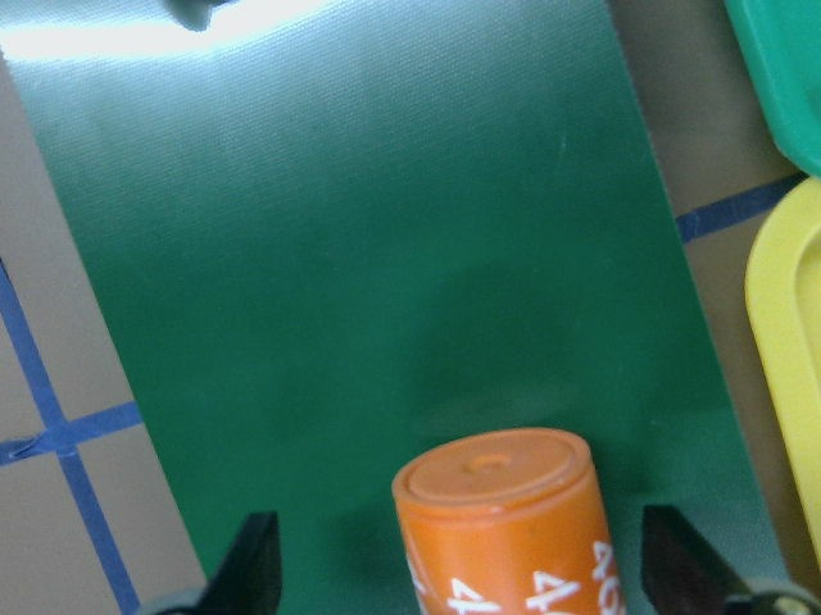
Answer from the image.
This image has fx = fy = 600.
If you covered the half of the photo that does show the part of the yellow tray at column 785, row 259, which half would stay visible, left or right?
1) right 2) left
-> 2)
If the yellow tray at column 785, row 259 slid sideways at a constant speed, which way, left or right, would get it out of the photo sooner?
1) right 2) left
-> 1)
